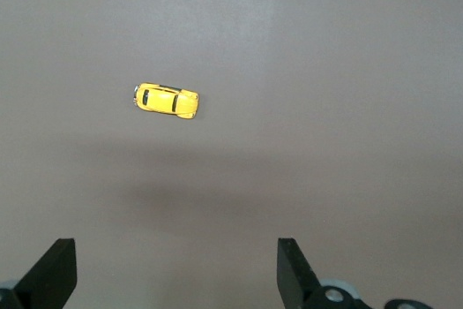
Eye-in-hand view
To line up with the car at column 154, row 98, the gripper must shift left.
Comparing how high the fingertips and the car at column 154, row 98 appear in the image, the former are lower.
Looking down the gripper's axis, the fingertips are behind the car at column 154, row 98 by 41 cm.
